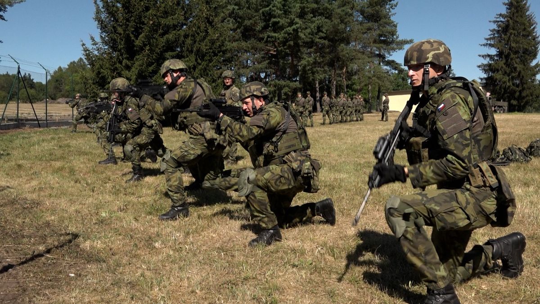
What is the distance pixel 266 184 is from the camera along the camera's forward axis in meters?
5.18

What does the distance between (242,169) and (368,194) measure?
3.49 m

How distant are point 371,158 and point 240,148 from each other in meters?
4.09

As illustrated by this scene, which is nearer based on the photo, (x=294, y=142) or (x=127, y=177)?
(x=294, y=142)

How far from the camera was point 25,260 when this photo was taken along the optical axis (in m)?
4.79

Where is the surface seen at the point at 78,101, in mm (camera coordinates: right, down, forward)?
(-8515, -2267, 19859)

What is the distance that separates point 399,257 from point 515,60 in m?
52.7

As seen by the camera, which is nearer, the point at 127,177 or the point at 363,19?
the point at 127,177

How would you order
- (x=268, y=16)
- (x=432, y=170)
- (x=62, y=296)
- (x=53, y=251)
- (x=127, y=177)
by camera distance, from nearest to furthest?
(x=432, y=170) < (x=62, y=296) < (x=53, y=251) < (x=127, y=177) < (x=268, y=16)

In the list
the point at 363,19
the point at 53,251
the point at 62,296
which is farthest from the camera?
the point at 363,19

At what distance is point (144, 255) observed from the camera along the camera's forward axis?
507 cm

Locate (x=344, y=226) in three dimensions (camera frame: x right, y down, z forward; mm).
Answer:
(983, 992, 5918)

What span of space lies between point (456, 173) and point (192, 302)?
248 cm

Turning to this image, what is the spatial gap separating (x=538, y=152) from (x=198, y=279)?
9.96 m

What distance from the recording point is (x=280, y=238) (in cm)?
536

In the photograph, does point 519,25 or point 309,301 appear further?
point 519,25

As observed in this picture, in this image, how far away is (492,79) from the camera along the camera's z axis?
50.1 metres

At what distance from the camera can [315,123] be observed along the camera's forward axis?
94.7ft

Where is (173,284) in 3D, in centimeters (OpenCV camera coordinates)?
(-93, 127, 427)

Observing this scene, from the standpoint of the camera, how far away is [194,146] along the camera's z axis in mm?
6594

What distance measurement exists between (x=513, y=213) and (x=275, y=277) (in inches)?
87.5

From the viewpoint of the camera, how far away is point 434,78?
3.65 metres

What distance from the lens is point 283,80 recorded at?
132 feet
